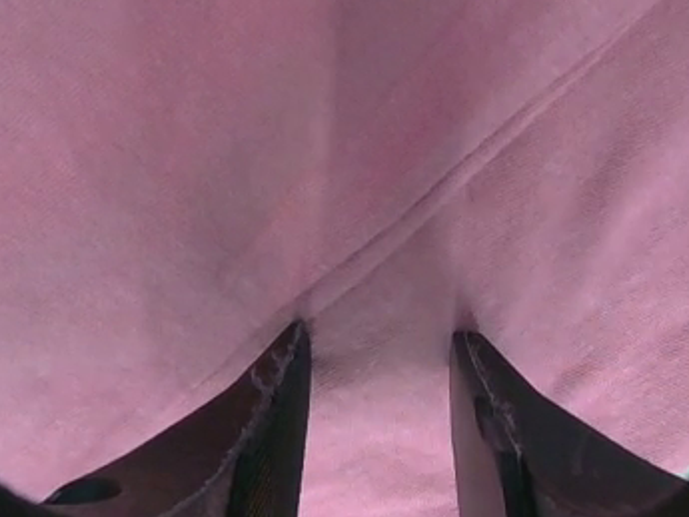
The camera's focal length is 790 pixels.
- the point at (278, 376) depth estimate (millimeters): 121
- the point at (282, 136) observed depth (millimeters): 126
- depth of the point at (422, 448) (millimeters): 170
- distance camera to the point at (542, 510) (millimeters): 69
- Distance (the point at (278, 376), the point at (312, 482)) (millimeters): 62
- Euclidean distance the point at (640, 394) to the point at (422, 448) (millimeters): 47
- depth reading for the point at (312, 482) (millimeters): 174
